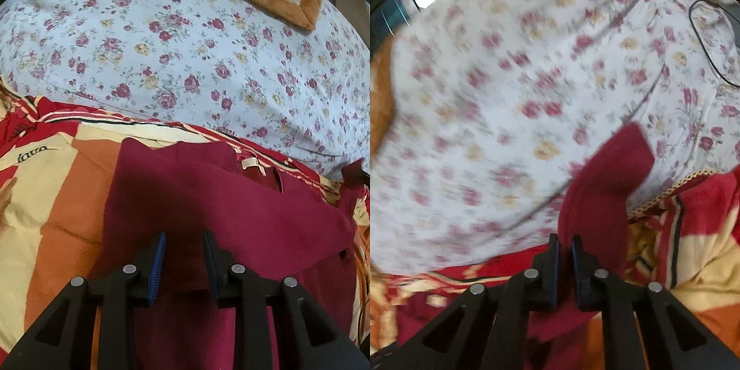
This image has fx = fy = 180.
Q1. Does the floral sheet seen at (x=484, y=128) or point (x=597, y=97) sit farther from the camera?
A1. the floral sheet seen at (x=484, y=128)

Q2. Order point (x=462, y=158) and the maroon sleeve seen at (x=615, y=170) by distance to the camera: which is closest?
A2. the maroon sleeve seen at (x=615, y=170)

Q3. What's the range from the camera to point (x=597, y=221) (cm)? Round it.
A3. 15 centimetres

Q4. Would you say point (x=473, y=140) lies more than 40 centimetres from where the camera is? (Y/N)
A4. N

